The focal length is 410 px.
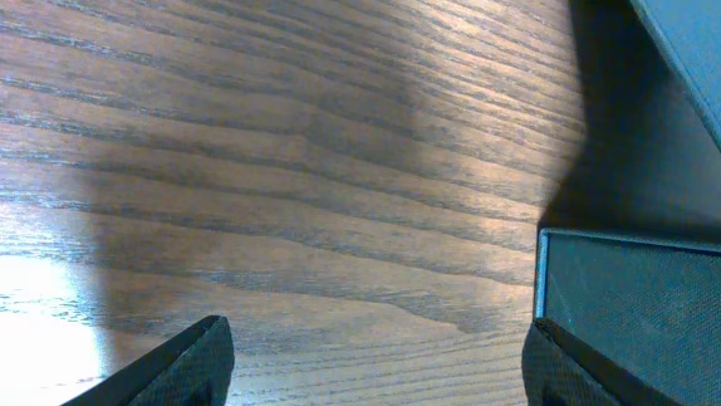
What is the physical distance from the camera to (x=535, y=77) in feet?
0.575

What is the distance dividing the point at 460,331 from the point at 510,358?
0.107 ft

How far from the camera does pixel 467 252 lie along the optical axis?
0.164 metres

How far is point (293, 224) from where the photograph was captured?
133 millimetres

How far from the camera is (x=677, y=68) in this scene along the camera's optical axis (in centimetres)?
12.0

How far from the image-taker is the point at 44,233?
106 millimetres

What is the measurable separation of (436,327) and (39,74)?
0.147 m

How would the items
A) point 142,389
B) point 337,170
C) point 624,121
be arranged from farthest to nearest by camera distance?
point 624,121, point 337,170, point 142,389

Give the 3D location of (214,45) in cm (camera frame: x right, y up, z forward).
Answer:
(-4.3, 4.6, 12.0)

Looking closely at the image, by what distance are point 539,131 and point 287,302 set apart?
0.129m

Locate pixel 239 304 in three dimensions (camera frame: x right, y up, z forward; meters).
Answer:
(-0.037, -0.031, 0.127)

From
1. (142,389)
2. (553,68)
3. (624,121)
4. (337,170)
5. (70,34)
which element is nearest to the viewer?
(142,389)

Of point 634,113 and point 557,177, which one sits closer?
point 557,177

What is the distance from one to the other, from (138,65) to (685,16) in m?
0.189

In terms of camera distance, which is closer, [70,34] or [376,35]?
[70,34]

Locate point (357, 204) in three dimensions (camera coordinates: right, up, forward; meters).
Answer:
(-0.001, 0.000, 0.142)

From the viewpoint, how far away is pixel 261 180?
0.128m

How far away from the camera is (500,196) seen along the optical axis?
0.170 m

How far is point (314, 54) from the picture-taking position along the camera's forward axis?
0.133m

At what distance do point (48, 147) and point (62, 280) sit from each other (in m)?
0.034

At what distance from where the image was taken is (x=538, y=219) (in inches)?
7.07

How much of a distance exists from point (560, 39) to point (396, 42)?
8.8 cm

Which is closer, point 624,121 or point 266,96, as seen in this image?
point 266,96
